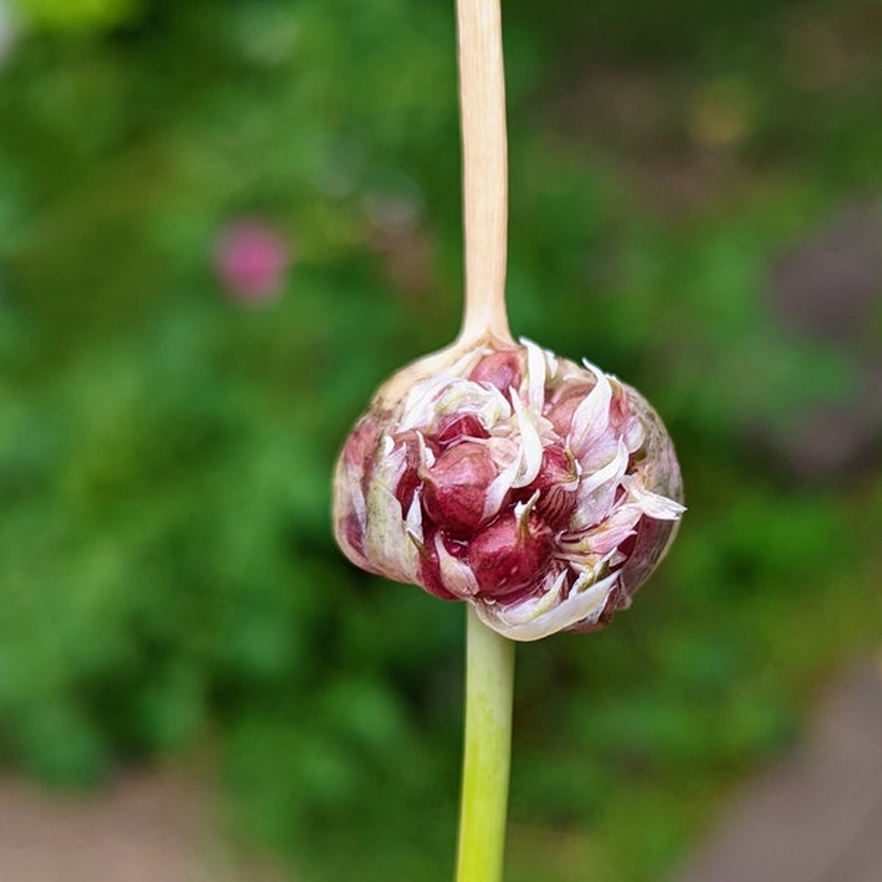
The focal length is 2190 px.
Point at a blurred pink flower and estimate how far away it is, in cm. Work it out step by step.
Pixel: (252, 260)
Edges: (241, 221), (262, 302)
Size in the image = sqrt((262 - 241)^2 + (302 - 221)^2) = 84 px
Actual size ≈ 3.3 cm
Distance = focal length * actual size / size in the image = 2190 * 3.3 / 84 = 86.0 cm
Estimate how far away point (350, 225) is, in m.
0.88
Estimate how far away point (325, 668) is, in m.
0.98
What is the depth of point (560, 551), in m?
0.30
